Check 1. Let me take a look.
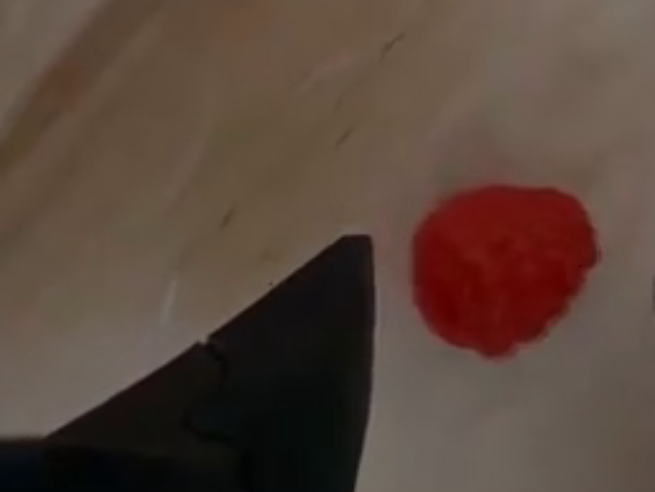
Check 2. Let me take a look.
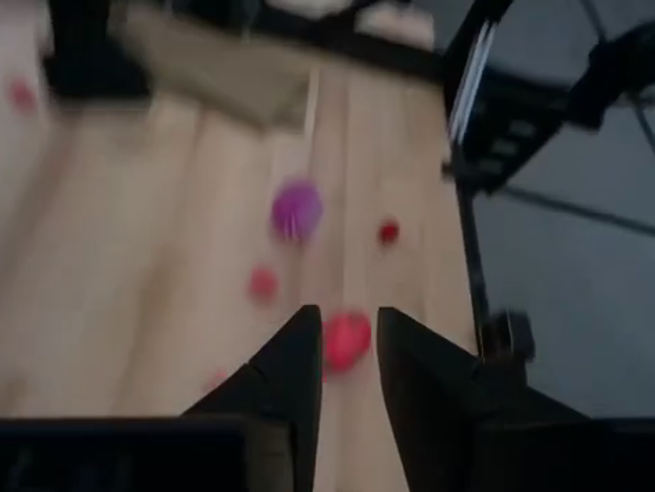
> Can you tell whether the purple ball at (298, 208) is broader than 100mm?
No.
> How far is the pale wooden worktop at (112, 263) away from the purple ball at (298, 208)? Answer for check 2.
183mm.
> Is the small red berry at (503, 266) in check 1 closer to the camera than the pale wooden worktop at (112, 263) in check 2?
Yes.
